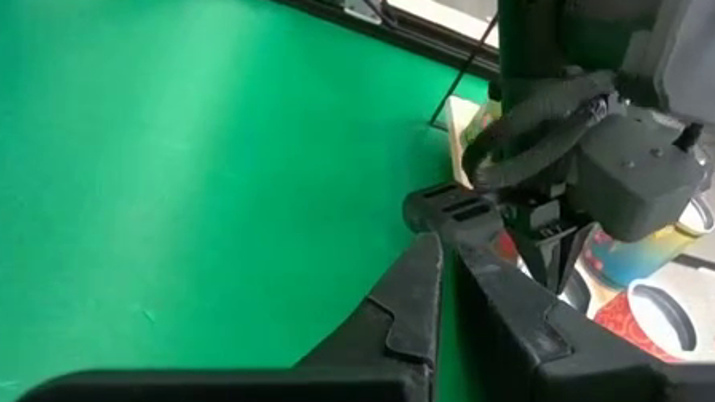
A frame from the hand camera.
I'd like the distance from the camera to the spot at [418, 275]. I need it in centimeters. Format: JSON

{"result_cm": 8.4}

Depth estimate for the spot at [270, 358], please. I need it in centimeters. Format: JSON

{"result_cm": 35.5}

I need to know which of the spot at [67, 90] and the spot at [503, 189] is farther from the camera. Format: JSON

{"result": "spot at [67, 90]"}

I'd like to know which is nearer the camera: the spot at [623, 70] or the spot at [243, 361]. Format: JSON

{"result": "spot at [623, 70]"}

